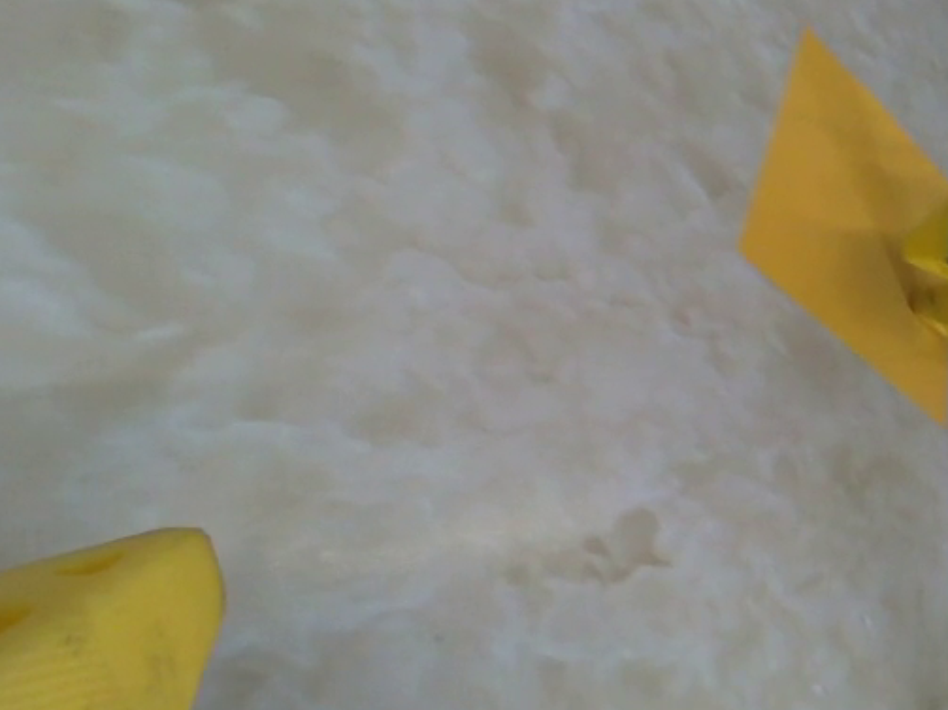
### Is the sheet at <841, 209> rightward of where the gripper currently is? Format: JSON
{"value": true}

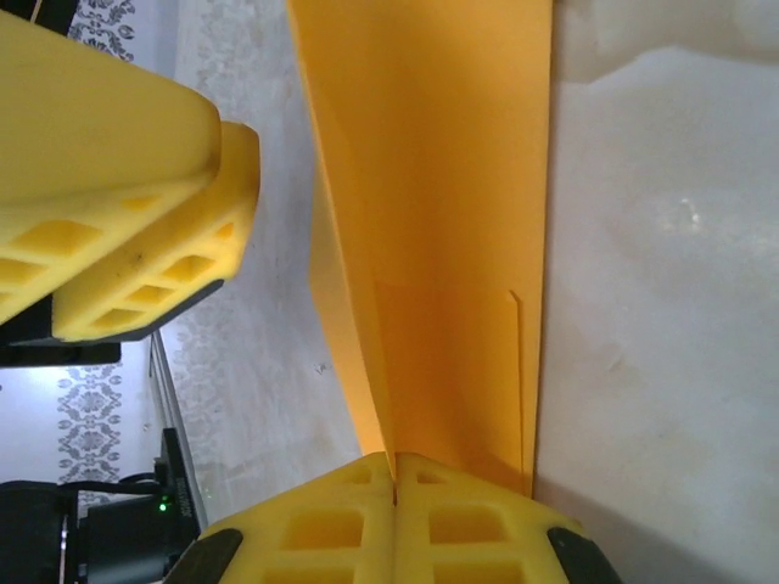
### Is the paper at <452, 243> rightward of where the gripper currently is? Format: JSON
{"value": true}

